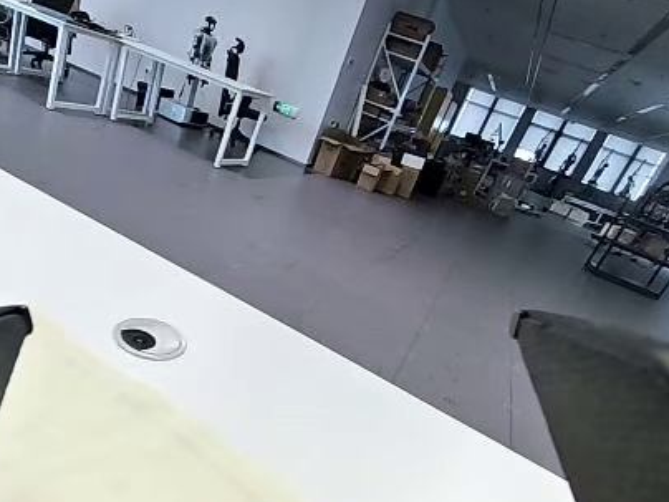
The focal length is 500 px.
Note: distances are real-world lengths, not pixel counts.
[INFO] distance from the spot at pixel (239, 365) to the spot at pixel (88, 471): 15.8cm
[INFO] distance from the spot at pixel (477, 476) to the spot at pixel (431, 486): 5.0cm
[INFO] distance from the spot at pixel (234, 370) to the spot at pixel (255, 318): 9.3cm
